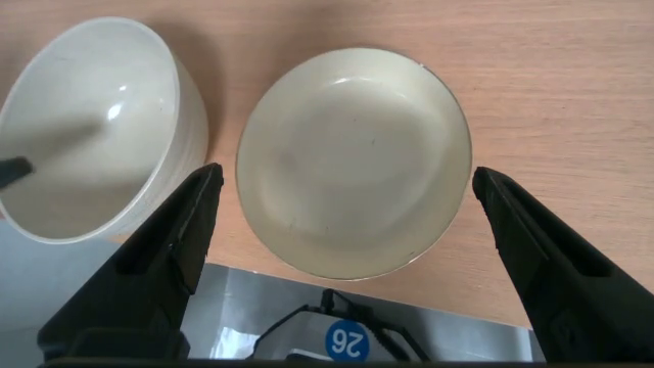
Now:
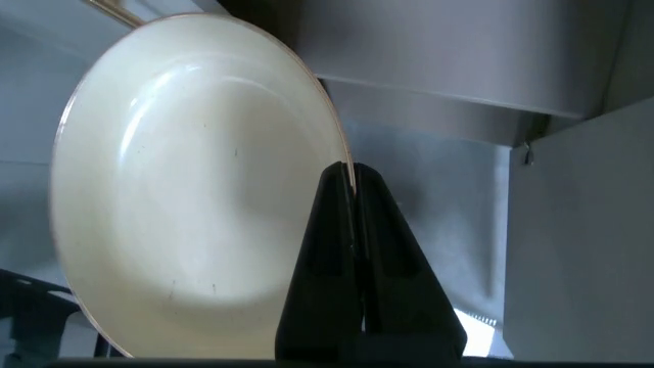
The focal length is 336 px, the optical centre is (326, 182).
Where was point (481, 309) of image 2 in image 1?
out of view
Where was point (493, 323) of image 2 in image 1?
out of view
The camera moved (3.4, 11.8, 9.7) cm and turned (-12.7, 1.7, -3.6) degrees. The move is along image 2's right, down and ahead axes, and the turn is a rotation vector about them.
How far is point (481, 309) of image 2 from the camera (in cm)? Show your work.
Same point in image 1: out of view, so can't triangulate
Depth by eye ≈ 80.6 cm
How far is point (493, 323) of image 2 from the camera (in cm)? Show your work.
Same point in image 1: out of view, so can't triangulate
Depth by eye ≈ 80.3 cm
